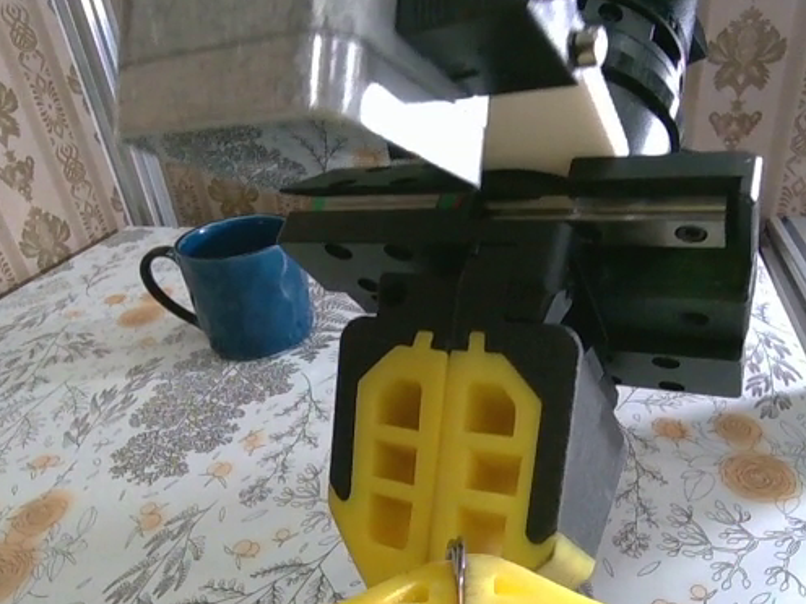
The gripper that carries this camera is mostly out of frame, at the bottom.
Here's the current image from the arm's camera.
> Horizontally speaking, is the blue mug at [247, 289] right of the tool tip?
no
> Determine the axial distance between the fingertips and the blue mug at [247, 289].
13.6 in
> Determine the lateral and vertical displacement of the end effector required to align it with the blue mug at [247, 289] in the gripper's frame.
5.7 in to the left; 3.0 in down
